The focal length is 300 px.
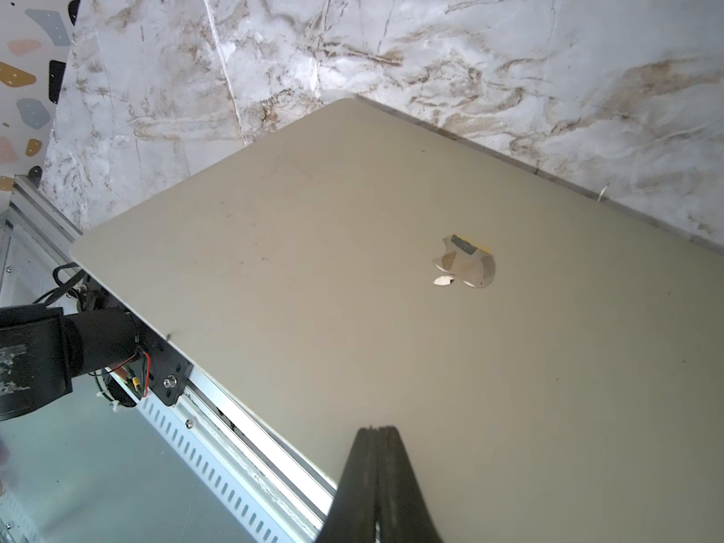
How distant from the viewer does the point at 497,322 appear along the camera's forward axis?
0.386 feet

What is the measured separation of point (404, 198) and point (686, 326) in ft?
0.451

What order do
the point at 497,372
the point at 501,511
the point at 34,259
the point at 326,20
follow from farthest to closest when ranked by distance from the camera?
the point at 34,259 → the point at 326,20 → the point at 497,372 → the point at 501,511

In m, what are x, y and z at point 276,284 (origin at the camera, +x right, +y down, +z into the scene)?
(-0.033, 0.005, 0.123)

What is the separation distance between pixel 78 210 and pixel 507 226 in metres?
0.536

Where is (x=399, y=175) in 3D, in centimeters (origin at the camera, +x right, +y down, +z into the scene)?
(2.2, -5.2, 17.6)

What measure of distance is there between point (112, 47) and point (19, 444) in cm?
59.3

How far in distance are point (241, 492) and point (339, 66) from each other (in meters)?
0.420

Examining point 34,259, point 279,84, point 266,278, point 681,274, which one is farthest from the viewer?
point 34,259

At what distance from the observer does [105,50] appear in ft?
1.278

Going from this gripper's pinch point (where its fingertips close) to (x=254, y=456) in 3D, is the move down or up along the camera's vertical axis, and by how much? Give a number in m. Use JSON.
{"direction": "down", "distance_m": 0.138}

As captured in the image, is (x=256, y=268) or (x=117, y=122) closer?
(x=256, y=268)

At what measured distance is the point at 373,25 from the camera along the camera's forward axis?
0.256m

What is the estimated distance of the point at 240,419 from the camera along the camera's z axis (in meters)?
0.343

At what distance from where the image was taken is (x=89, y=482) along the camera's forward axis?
0.461 metres

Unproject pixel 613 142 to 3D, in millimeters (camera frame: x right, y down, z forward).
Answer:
(170, -81, 196)

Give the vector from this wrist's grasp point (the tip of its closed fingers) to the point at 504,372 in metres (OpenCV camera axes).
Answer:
(0.043, -0.018, 0.007)

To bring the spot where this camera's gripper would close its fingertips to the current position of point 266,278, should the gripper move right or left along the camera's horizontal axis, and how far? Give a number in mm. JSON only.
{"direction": "left", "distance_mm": 44}

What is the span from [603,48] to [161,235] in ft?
0.935

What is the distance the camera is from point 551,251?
0.147m

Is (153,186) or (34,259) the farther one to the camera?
(34,259)

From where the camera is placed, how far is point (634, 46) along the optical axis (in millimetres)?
188

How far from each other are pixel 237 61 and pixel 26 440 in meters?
0.644

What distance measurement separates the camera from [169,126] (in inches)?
14.01

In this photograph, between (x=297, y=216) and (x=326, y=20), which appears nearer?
(x=297, y=216)

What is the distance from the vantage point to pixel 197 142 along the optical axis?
34.1 centimetres

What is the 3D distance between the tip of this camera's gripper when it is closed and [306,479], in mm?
271
